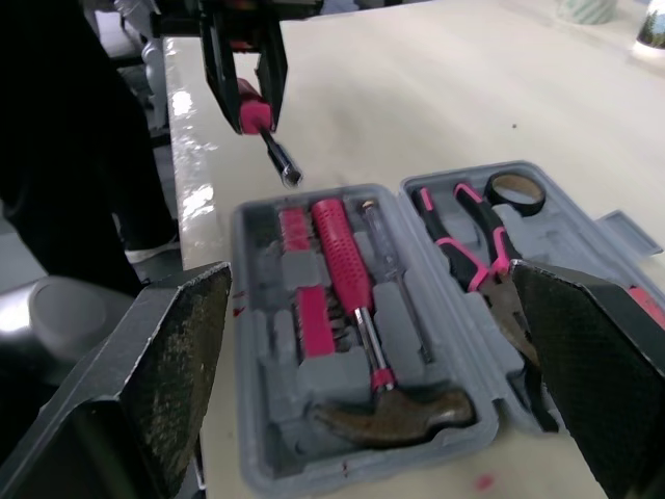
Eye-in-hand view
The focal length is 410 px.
1. How much greater is the camera distance to the hammer @ x=343, y=260 than to the spot at pixel x=631, y=362 in mm? Digits only.
194
2. Out of the spot at pixel x=486, y=289 and the spot at pixel x=422, y=177, which is closer in?
spot at pixel x=486, y=289
3. Estimate the distance between the camera and the spot at pixel x=499, y=126. Measure in mm. Digits only.
407
4. What distance is the spot at pixel x=162, y=421 from the camera at in mm? Digits only.
64
5. Guess how far the spot at pixel x=488, y=230 is from the lens. Measure in mm. Digits only.
269
